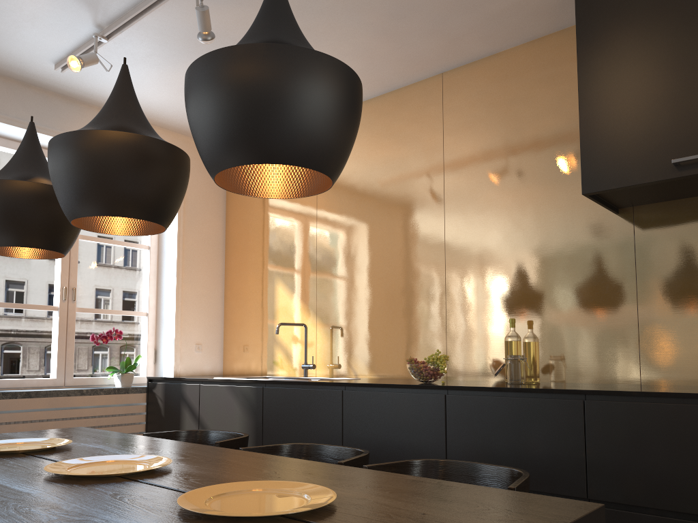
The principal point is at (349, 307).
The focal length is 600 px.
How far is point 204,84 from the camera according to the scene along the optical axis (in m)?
1.25

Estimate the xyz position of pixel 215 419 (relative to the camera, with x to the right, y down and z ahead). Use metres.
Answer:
(-0.85, 0.72, 3.86)

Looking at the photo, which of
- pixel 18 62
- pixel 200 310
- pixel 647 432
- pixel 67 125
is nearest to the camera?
pixel 647 432

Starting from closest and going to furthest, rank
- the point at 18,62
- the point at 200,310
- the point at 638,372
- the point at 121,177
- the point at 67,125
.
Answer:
the point at 121,177 < the point at 638,372 < the point at 18,62 < the point at 67,125 < the point at 200,310

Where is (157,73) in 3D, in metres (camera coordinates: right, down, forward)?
(-1.19, -1.46, 3.75)

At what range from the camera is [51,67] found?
12.1ft

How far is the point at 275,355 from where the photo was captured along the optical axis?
4.57 m

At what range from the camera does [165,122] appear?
453 cm

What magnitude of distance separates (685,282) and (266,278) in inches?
114

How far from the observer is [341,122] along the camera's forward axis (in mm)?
1303

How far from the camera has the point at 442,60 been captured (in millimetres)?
3601

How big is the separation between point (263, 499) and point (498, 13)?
9.12 feet

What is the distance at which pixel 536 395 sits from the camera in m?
2.51

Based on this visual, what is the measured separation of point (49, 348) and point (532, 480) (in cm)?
5030

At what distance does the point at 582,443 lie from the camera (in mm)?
2355

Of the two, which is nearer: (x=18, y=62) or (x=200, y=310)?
(x=18, y=62)

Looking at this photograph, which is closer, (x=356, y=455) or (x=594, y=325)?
(x=356, y=455)

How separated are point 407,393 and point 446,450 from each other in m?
0.33

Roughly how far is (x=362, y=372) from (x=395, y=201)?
1.15 m

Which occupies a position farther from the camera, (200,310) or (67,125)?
(200,310)

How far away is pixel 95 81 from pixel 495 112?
99.1 inches

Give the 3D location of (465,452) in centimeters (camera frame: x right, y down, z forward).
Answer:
(52, 65, 268)

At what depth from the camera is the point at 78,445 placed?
233cm
